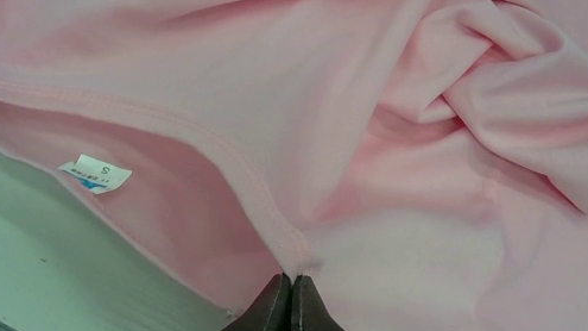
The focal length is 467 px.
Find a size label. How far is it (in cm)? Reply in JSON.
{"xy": [95, 171], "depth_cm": 22.9}
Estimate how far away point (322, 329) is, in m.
0.10
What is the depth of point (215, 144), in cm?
23.4
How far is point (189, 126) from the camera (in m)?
0.23
